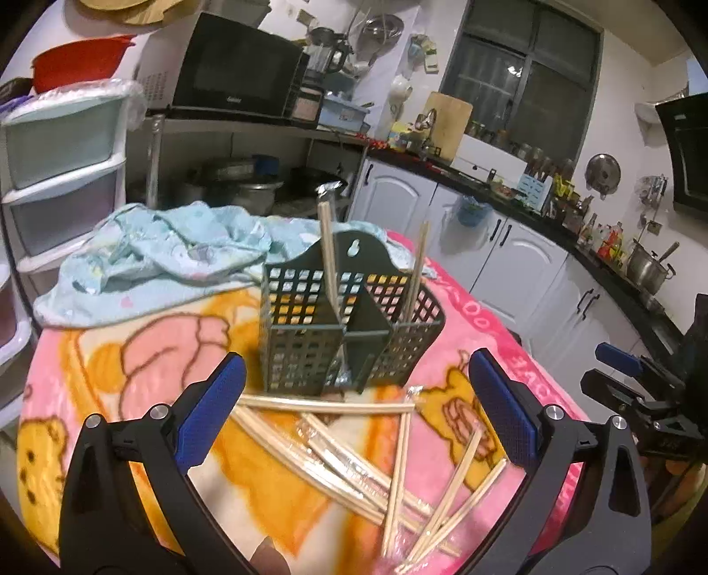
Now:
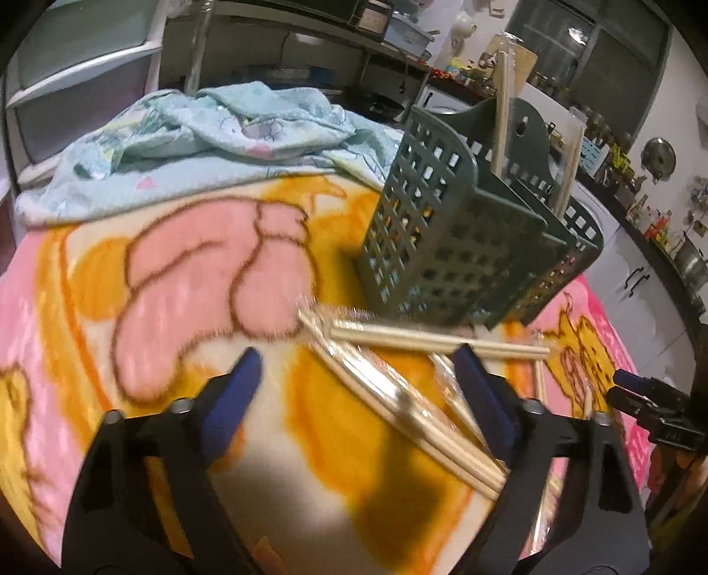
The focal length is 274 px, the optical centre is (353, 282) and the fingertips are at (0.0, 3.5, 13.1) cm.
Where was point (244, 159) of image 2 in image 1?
[188, 283]
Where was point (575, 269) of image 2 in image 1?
[425, 341]
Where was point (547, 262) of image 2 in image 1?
[378, 346]
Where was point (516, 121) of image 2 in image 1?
[345, 247]
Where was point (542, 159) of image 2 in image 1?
[382, 263]
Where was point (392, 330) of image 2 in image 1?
[274, 399]
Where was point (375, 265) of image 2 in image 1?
[262, 360]
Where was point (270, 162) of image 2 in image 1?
[206, 283]
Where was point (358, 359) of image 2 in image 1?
[251, 417]
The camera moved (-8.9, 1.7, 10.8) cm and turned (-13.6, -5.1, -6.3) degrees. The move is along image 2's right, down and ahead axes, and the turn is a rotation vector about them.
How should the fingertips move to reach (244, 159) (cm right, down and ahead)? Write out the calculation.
In image 1: (188, 283)
Lens distortion: too large to triangulate
Estimated depth: about 24.0 cm
Right of the camera: about -11.0 cm
Down from the camera: about -12.3 cm
Offset = (right, down, depth) - fingertips = (-11.0, -12.3, 24.0) - (0.0, 3.5, 13.1) = (-11.0, -15.8, 10.9) cm
Would the fingertips close on that exact spot? no
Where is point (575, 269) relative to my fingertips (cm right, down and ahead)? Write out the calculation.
In image 1: (425, 341)
Lens distortion: too large to triangulate
Estimated depth: about 16.9 cm
Right of the camera: about 18.1 cm
Down from the camera: about -1.1 cm
Offset = (right, down, depth) - fingertips = (18.1, -1.1, 16.9) - (0.0, 3.5, 13.1) = (18.1, -4.6, 3.8) cm
Would the fingertips close on that exact spot? no
